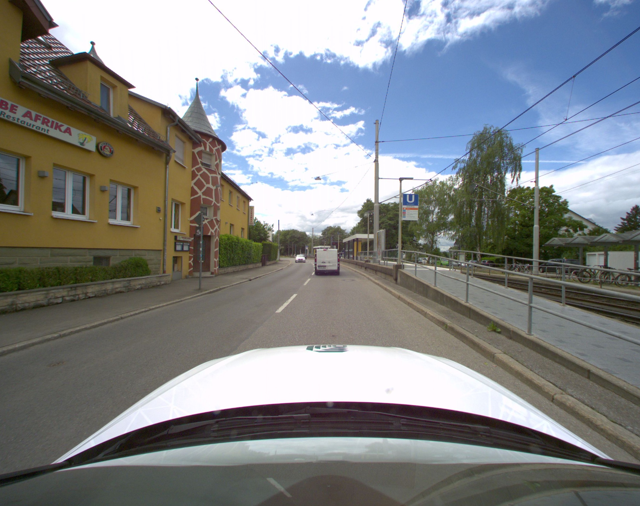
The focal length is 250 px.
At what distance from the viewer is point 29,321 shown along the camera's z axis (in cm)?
539

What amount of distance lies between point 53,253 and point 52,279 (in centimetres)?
103

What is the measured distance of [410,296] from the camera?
26.3ft

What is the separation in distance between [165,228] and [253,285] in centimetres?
476

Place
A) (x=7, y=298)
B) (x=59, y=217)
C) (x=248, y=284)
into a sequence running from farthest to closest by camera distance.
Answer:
(x=248, y=284), (x=59, y=217), (x=7, y=298)

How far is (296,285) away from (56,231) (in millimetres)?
8533

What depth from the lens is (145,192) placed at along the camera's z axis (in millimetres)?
10614

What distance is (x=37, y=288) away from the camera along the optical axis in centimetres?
672

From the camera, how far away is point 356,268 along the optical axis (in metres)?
24.7

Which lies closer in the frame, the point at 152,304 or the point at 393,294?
the point at 152,304

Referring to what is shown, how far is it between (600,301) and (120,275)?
1855 centimetres

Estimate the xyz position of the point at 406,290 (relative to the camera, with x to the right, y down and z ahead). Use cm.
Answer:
(314, 135, 900)

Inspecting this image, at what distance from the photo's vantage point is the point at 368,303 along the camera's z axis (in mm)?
7573

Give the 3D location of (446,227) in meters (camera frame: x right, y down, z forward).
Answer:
(19.46, -3.77, 37.76)

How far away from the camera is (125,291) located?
359 inches

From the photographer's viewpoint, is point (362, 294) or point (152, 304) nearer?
point (152, 304)

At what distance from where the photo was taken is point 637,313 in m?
6.98

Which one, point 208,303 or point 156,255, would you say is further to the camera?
point 156,255

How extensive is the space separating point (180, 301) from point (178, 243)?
5.66 meters

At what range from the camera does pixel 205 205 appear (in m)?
14.8

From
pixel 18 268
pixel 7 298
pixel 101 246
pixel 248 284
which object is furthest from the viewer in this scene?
pixel 248 284

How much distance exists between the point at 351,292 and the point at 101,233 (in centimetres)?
934

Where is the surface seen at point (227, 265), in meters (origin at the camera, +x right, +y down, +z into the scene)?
(-6.57, 0.86, 17.83)
